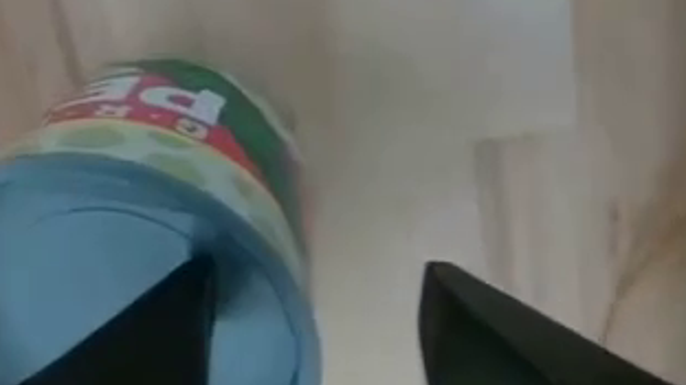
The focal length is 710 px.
Input: depth of the surface at [636, 295]
Use centimeters.
Output: 16.8 centimetres from the camera.
Input: Give me the depth of the surface at [333, 34]. Use centimeters.
Output: Depth: 14.0 centimetres.
Input: From where the camera sits, does the surface at [106, 93] lie nearer than the surface at [91, 42]? Answer yes or no.
Output: yes
Input: Depth ordering question: the surface at [51, 60] in front of the surface at [93, 368] relative to the camera? Answer yes or no.
Output: no
Input: Work out how far the surface at [465, 170] is from the camera's viewpoint. Use centimeters.
Output: Estimated at 15.3 centimetres.
